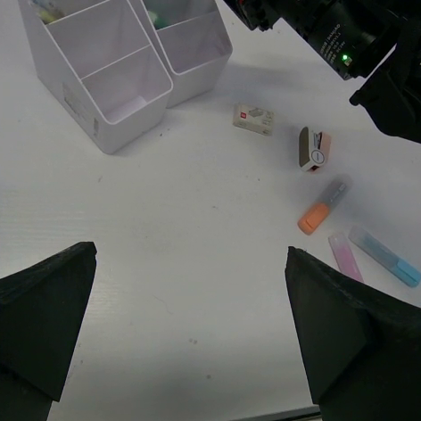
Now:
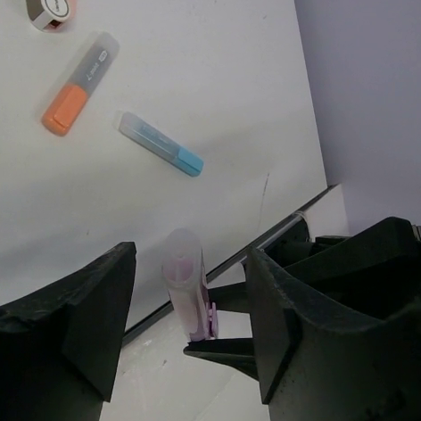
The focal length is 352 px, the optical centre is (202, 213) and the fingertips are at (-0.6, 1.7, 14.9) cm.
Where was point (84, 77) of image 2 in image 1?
[328, 199]
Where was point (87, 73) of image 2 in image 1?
[330, 197]
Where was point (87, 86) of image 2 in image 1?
[330, 205]
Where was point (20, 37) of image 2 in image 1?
[293, 176]
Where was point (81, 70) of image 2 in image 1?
[326, 195]
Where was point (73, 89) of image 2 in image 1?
[320, 206]
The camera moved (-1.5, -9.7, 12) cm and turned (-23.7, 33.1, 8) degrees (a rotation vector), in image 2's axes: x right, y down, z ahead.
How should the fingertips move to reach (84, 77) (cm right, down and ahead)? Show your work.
Same point in image 1: (328, 199)
Lens distortion: small
With the camera's turn undone = (328, 199) rotated by (23.7, -33.1, -8) degrees = (103, 36)
Disparity in y = 36 - 77 = -41 px
Pixels from centre = 36 - 213 = -177 px
Depth = (focal length * move down - pixels from centre * move ahead) / disparity = (352 * (-9.7) - (-177) * 12) / (-41) = (-3414.4 - (-2124)) / (-41) = -1290.4 / (-41) = 31.5 cm
Right of the camera: about -10.7 cm
Down from the camera: about -12.4 cm
From the fingertips = (right, down, depth) - fingertips = (-10.7, -12.4, 31.5) - (-0.6, 1.7, 14.9) = (-10.1, -14.1, 16.6) cm
Between the fingers? no
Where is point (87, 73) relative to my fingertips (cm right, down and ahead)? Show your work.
Same point in image 1: (330, 197)
Lens distortion: small
With the camera's turn undone = (330, 197) rotated by (23.7, -33.1, -8) degrees = (105, 34)
Disparity in y = 34 - 73 = -39 px
Pixels from centre = 34 - 213 = -179 px
Depth = (focal length * move down - pixels from centre * move ahead) / disparity = (352 * (-9.7) - (-179) * 12) / (-39) = (-3414.4 - (-2148)) / (-39) = -1266.4 / (-39) = 32.5 cm
Right of the camera: about -10.7 cm
Down from the camera: about -13.1 cm
From the fingertips = (right, down, depth) - fingertips = (-10.7, -13.1, 32.5) - (-0.6, 1.7, 14.9) = (-10.1, -14.8, 17.6) cm
Between the fingers? no
